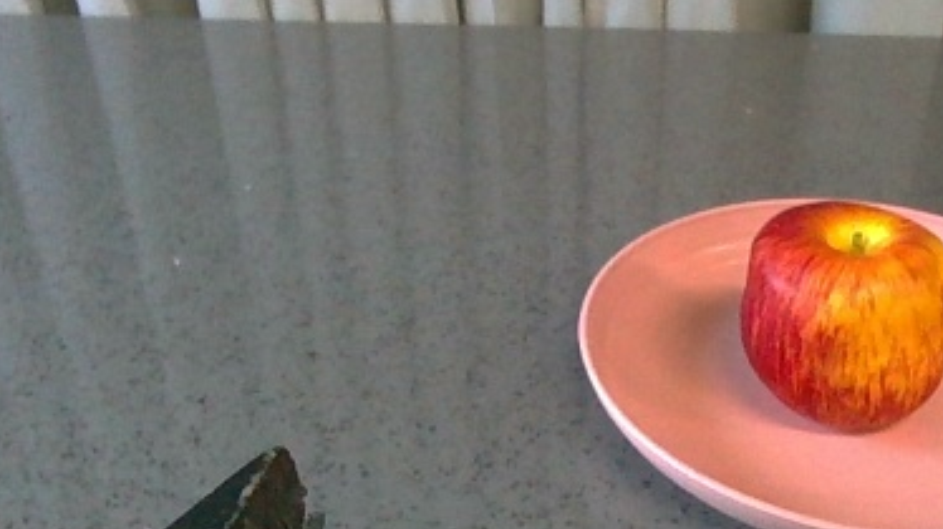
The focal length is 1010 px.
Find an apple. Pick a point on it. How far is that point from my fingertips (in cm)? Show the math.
Where the fingertips would meet: at (704, 463), depth: about 10.2 cm
Apple: at (850, 301), depth: about 29.6 cm
Ahead = object depth - fingertip depth = 29.6 - 10.2 = 19.4 cm
Right of the fingertips: about 6.0 cm
Down from the fingertips: about -0.7 cm
Straight-line distance = sqrt(ahead^2 + right^2 + down^2) = sqrt(19.4^2 + 6.0^2 + (-0.7)^2) = 20.3 cm
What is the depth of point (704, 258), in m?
0.40
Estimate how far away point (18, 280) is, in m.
0.41
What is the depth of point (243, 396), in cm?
34.9
